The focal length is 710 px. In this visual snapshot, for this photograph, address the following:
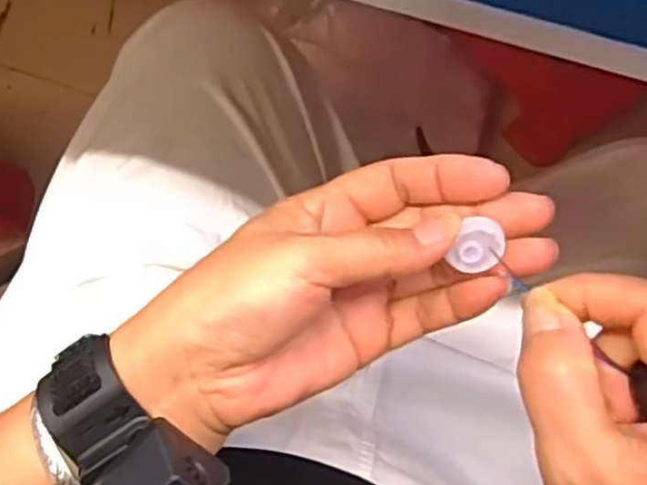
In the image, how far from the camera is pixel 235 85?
1.613 feet

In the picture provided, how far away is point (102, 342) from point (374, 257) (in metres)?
0.107

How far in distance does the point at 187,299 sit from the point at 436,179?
105 millimetres

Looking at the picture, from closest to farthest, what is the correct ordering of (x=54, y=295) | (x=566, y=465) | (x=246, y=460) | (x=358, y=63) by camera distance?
(x=566, y=465)
(x=246, y=460)
(x=54, y=295)
(x=358, y=63)

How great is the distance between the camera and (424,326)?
11.89 inches

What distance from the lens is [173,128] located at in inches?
18.23

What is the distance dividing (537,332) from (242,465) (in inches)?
6.81

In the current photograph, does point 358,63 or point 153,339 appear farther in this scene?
point 358,63

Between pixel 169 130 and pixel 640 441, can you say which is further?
pixel 169 130

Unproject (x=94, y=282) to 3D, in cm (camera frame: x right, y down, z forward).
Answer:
(-14.7, 2.5, 43.8)

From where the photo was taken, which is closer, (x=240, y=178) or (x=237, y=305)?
(x=237, y=305)

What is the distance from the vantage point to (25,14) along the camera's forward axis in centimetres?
98.4

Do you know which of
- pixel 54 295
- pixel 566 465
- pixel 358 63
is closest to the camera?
pixel 566 465

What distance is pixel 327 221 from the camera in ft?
0.942

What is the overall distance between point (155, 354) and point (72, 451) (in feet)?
0.161

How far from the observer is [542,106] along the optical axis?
896 millimetres

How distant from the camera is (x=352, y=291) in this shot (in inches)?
11.61

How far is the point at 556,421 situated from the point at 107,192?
31.9 cm

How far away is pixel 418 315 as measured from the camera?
30.3 centimetres

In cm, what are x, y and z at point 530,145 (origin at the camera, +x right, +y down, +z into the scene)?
(23.1, -11.0, 93.1)

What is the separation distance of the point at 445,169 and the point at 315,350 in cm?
8.3

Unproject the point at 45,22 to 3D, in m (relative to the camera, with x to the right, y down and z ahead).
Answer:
(-0.396, -0.316, 0.985)

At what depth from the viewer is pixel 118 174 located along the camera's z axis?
1.516ft
